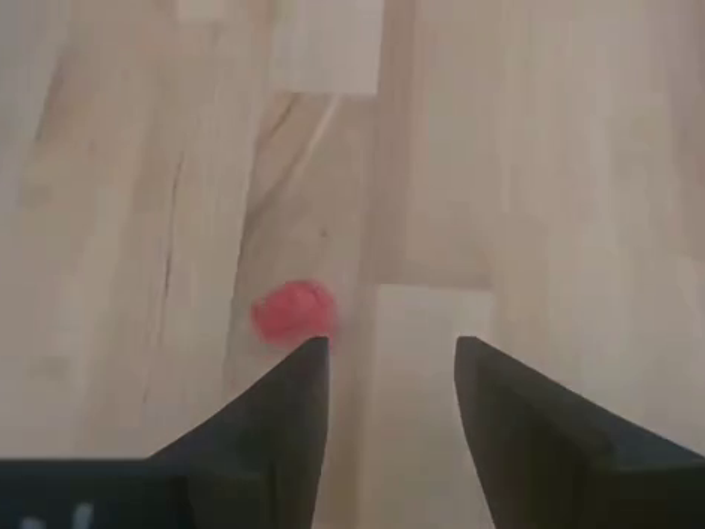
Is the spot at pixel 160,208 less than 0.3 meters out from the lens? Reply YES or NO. YES
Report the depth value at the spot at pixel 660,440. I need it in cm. The spot at pixel 660,440 sits about 6.2 centimeters away.
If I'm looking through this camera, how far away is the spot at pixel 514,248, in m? Somewhere near 0.179 meters.
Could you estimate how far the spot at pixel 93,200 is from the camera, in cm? It's roughly 19.0 centimeters from the lens.
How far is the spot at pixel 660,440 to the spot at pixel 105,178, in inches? Just about 7.9 inches.
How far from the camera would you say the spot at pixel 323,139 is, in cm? Estimated at 19.5 centimeters.
